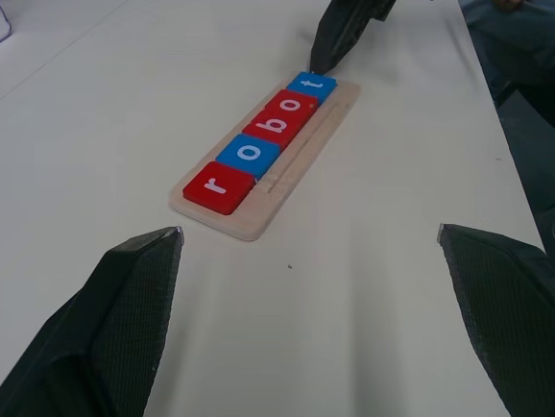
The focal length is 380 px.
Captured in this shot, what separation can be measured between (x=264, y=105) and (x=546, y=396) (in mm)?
264

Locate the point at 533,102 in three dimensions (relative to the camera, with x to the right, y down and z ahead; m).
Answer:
(0.656, -0.273, 0.957)

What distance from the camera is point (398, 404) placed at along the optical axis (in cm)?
15.7

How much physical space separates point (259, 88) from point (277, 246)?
162mm

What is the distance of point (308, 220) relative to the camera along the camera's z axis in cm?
22.2

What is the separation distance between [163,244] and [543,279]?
0.259 feet

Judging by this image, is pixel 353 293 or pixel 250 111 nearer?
pixel 353 293

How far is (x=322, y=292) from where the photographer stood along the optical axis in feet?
0.631

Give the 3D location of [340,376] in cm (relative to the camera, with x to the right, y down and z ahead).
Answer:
(2.7, 7.3, 16.5)

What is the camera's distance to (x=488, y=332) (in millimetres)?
82

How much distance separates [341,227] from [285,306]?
59 millimetres

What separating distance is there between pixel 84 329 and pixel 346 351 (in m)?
0.136

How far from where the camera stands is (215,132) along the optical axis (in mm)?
277

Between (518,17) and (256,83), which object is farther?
(518,17)

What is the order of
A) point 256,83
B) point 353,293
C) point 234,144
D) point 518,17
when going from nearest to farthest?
point 353,293 → point 234,144 → point 256,83 → point 518,17

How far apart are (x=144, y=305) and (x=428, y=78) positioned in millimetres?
330

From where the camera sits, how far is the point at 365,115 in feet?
0.961

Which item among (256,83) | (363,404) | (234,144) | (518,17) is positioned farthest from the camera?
(518,17)

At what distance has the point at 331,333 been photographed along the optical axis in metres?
0.178

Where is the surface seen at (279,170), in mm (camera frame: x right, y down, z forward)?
(1, -24, 244)

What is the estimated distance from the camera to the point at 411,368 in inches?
6.58

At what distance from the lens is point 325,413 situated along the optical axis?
15.5 cm

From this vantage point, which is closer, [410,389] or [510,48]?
[410,389]
